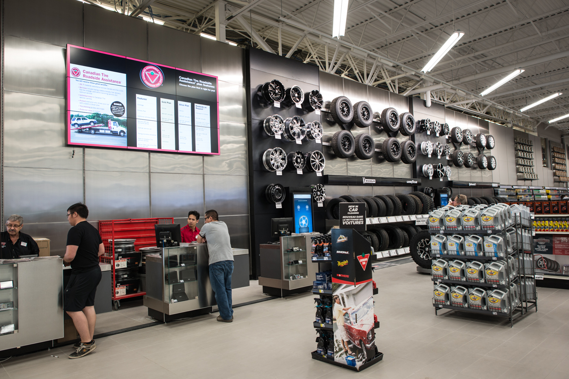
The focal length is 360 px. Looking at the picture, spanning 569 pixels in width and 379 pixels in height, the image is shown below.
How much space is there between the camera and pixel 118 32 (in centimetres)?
638

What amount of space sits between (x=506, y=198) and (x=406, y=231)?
28.0ft

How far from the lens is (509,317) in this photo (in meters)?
4.33

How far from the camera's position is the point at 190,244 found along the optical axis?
5145mm

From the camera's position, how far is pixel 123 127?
6270 mm

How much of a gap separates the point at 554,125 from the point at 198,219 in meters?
25.8

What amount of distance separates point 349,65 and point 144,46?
8960mm

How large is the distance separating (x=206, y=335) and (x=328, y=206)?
213 inches

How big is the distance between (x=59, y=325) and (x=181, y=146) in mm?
3813

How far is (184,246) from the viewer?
5.01 metres

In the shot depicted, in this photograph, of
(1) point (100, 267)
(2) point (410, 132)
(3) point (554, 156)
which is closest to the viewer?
(1) point (100, 267)

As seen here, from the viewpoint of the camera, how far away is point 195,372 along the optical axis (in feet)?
10.7

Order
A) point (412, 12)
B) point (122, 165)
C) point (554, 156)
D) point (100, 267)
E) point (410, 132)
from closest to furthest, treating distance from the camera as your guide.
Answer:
point (100, 267)
point (122, 165)
point (412, 12)
point (410, 132)
point (554, 156)

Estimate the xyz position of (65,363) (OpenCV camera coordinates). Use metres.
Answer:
(-2.18, 1.73, 3.61)

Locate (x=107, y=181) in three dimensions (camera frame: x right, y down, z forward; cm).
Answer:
(-297, -13, 609)

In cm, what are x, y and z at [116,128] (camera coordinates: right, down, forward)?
(-286, -104, 619)

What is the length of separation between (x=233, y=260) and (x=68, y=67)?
4030mm

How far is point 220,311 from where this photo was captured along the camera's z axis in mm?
4848

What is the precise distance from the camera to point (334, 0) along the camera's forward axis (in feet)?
20.7

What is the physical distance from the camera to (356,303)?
3305mm

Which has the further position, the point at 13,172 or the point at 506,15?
the point at 506,15

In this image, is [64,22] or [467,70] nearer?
[64,22]

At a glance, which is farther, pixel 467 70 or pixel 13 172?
pixel 467 70
